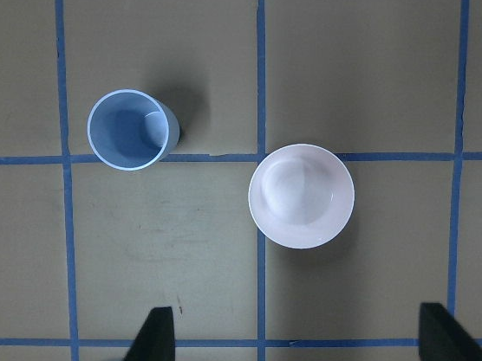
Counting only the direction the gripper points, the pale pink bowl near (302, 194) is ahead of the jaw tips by 0.332 m.
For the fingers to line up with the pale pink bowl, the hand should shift 0.033 m to the right.
